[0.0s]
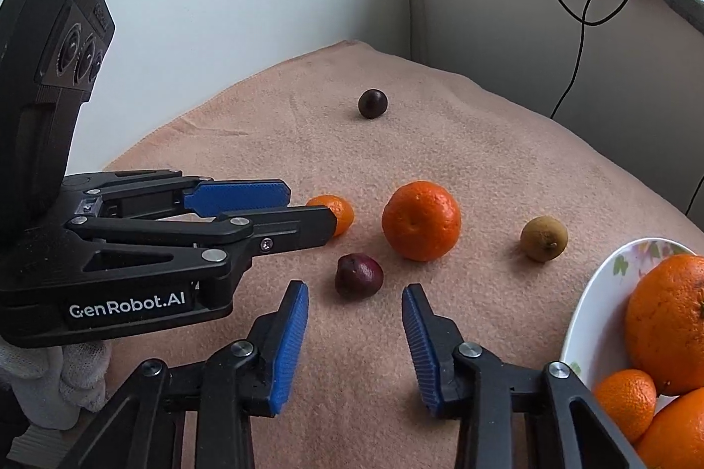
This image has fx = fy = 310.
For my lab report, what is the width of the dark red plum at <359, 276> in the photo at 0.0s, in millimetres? The dark red plum at <359, 276> in the photo at 0.0s: about 24 millimeters.
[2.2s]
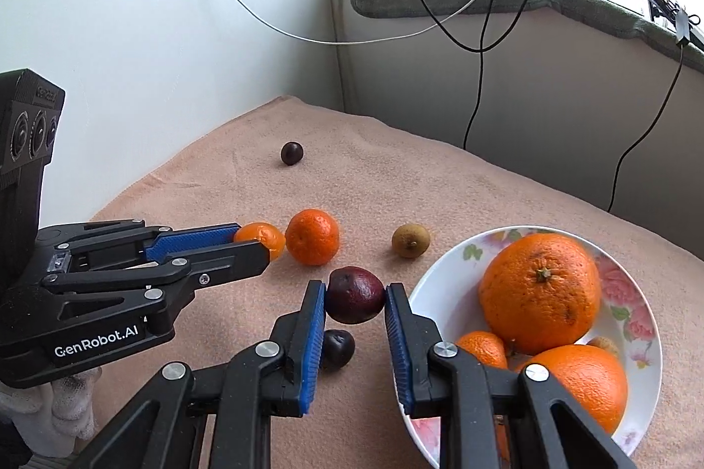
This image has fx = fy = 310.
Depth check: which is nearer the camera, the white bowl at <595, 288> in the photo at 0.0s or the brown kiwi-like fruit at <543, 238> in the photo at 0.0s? The white bowl is nearer.
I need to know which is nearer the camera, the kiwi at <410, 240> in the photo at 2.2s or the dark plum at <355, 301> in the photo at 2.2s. The dark plum is in front.
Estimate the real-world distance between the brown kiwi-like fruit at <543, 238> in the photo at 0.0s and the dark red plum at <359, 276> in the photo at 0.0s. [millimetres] 99 millimeters or so.
